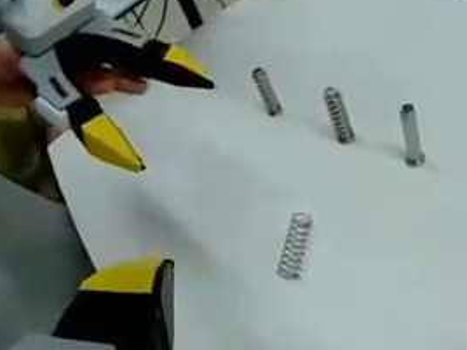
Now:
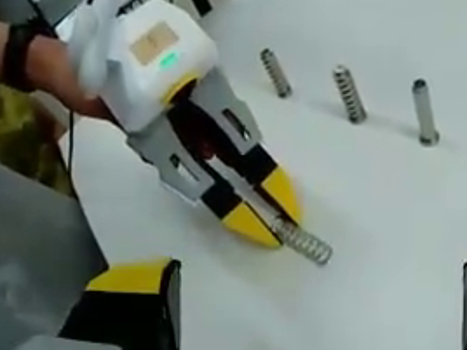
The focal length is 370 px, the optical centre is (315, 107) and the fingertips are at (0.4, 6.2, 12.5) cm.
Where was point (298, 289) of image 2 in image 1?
[288, 301]
